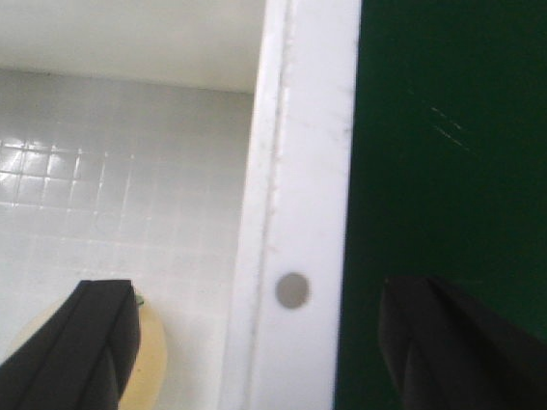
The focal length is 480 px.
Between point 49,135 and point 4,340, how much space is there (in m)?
0.13

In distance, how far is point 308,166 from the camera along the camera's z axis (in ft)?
0.33

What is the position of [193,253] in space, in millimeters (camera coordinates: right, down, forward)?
(-51, 31, 302)

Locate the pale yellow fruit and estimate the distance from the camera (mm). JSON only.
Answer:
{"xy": [149, 364], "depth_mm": 249}

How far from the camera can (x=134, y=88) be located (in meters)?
0.31

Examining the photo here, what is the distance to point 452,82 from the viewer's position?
0.28 metres

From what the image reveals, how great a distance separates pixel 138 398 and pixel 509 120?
0.26 m

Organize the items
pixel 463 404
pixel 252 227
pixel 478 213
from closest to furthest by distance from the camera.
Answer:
pixel 463 404, pixel 252 227, pixel 478 213

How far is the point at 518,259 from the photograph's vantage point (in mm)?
276

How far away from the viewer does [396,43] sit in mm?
281

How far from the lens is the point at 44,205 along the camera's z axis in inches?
11.82

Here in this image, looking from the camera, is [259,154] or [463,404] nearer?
[463,404]

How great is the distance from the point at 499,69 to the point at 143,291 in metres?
0.25

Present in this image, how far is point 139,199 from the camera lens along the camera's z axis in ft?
0.99

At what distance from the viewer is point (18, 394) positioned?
74mm

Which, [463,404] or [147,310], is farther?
[147,310]

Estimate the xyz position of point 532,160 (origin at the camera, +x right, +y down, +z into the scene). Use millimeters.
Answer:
(146, -25, 276)

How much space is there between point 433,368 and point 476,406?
0.01 meters
